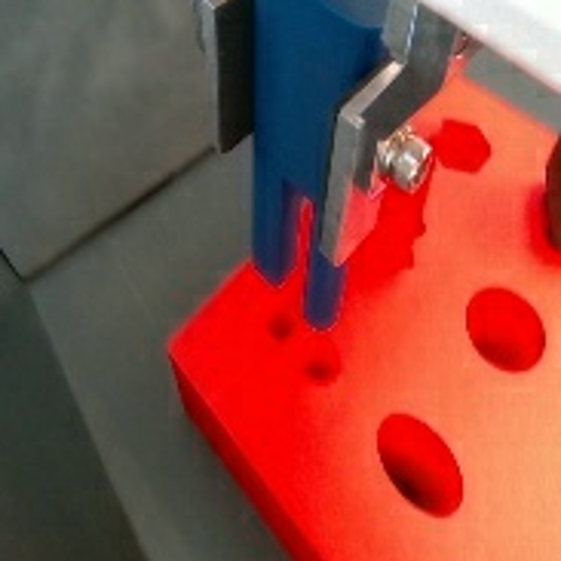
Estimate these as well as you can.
How much is the distance from the spot at pixel (56,157) to the spot at pixel (504,522), in meters? Roughly is fine. -> About 0.29 m
Give me the range from the camera to the spot at pixel (154,311). In meters, please. Roughly is fine. -> About 0.30 m
Which one is more in the foreground, the spot at pixel (323,56) or the spot at pixel (501,482)? -> The spot at pixel (323,56)
How far is it from the spot at pixel (501,482) over to the spot at pixel (421,200), in meters? Roughly is fine. -> About 0.10 m
What's the z-distance of the spot at pixel (56,157) from the camera, in meters? Roughly is fine. -> About 0.31 m
Along the viewing direction, how far away is the spot at pixel (492,84), in meters? Roughly is fine. -> About 0.39 m
Depth to the spot at pixel (421,200), please. In meters, please. Roughly is fine. -> About 0.23 m
Depth estimate for the spot at pixel (504,522), please. In meters, please. Roughly is fine. -> About 0.19 m
